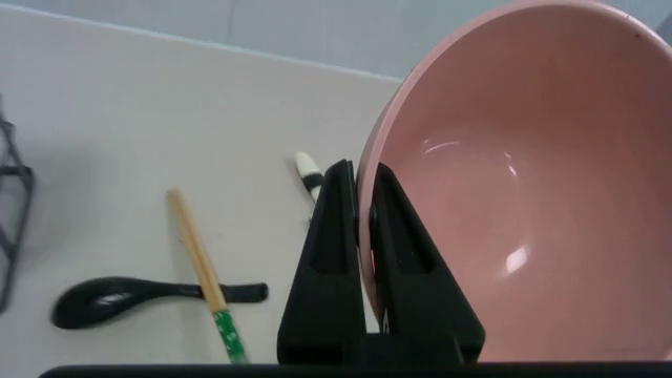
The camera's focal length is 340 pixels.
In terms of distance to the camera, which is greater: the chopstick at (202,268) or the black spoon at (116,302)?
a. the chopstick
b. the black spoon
a
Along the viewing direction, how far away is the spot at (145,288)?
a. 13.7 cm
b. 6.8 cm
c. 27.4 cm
c
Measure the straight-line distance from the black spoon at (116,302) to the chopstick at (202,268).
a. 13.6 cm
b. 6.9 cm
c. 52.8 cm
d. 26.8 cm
b
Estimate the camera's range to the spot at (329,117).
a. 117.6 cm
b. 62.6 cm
b
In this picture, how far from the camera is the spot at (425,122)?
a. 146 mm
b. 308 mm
a
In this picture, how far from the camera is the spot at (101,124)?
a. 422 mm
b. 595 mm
a
